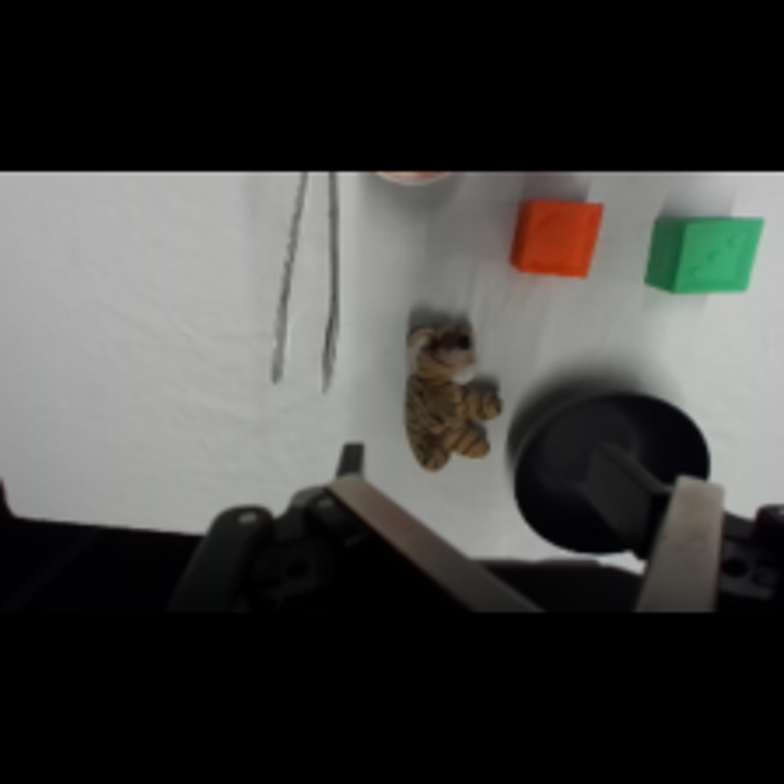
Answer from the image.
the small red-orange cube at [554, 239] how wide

5.9 centimetres.

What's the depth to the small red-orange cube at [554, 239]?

33.0 centimetres.

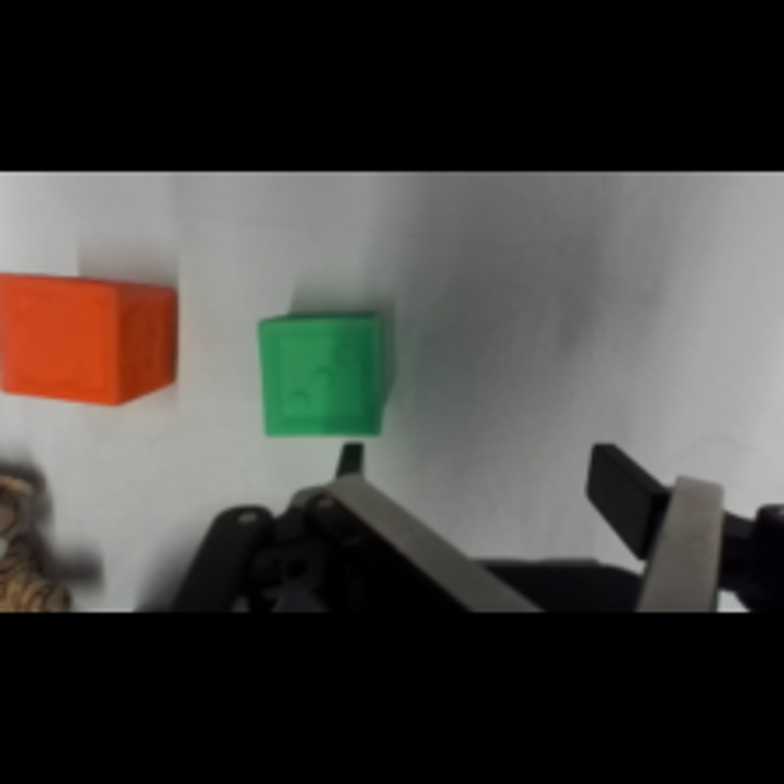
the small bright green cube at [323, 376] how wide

5.2 centimetres.

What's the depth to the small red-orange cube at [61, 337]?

18.4 centimetres.

